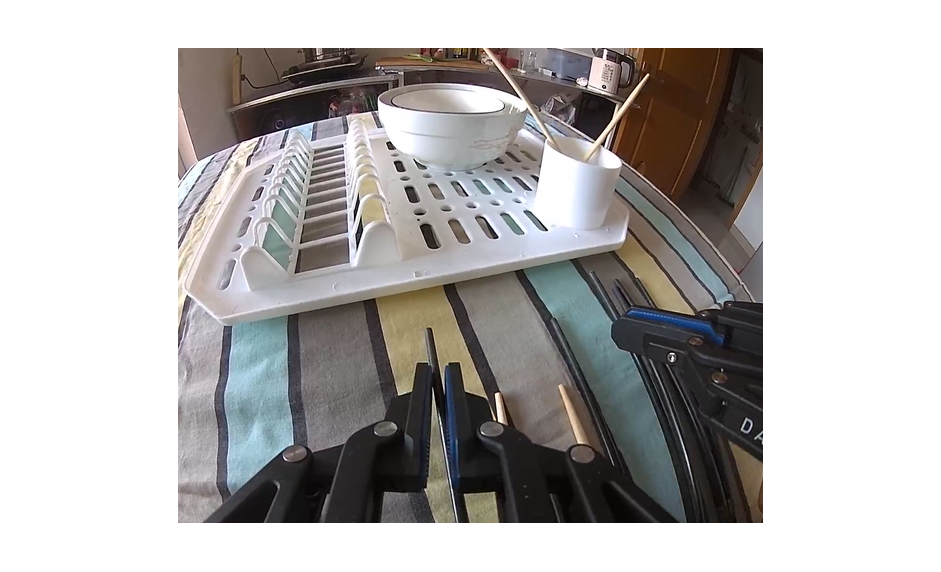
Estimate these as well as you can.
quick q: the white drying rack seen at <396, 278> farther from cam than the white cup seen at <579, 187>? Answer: nope
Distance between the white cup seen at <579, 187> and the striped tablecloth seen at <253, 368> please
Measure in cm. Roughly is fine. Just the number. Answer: 26
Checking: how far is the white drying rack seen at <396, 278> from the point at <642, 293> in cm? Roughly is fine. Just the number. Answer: 19
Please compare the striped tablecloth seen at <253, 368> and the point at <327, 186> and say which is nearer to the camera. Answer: striped tablecloth seen at <253, 368>
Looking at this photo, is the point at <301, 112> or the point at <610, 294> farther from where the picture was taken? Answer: point at <301, 112>
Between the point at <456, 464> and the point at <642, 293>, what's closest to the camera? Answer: point at <456, 464>
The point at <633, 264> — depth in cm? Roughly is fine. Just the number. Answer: 24
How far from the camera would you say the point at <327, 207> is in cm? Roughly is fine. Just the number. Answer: 23
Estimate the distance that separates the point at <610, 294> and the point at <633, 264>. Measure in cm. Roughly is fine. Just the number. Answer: 6
